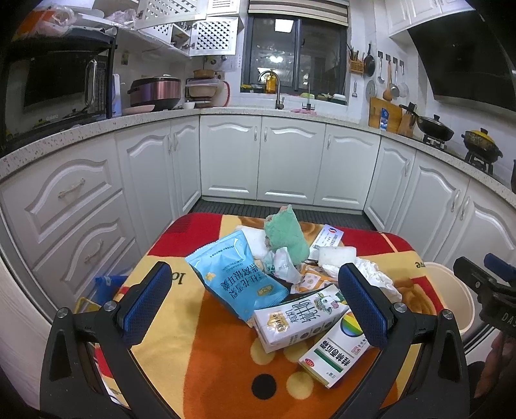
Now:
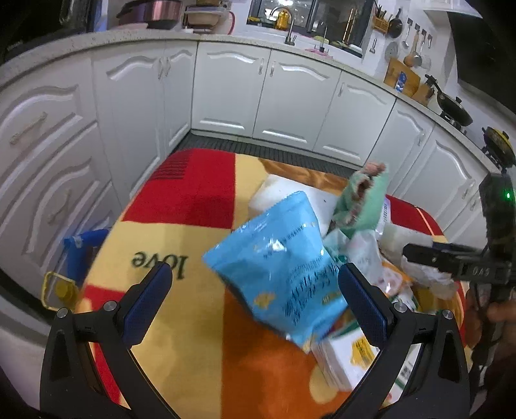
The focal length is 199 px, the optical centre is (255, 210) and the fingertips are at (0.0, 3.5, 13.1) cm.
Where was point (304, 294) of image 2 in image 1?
[239, 282]
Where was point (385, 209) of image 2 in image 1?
[334, 238]
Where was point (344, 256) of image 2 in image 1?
[273, 265]
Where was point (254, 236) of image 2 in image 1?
[209, 249]
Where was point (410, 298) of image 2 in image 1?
[333, 293]
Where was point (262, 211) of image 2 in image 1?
[219, 240]
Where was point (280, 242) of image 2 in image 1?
[219, 251]
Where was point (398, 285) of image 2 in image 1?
[315, 283]
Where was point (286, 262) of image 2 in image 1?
[222, 260]
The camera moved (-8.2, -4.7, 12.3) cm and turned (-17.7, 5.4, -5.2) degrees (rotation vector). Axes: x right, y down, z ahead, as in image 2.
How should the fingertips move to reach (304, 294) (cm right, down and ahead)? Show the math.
Same point in image 1: (239, 282)
Lens distortion: too large to triangulate
Depth by eye ≈ 11.6 cm
Right of the camera ≈ 3.1 cm
Down from the camera ≈ 5.3 cm
Offset = (right, down, depth) − fingertips = (3.1, 5.3, 11.6) − (0.0, 3.5, 13.1) = (3.1, 1.8, -1.5) cm
Between the fingers? maybe
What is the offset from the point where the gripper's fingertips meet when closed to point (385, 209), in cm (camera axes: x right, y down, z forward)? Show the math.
Same point in image 1: (334, 238)
Lens distortion: too large to triangulate
Depth by eye ≈ 26.5 cm
Right of the camera ≈ 20.4 cm
Down from the camera ≈ -0.2 cm
Offset = (right, down, depth) − fingertips = (20.4, -0.2, 26.5) − (0.0, 3.5, 13.1) = (20.4, -3.7, 13.4) cm
Between the fingers? no
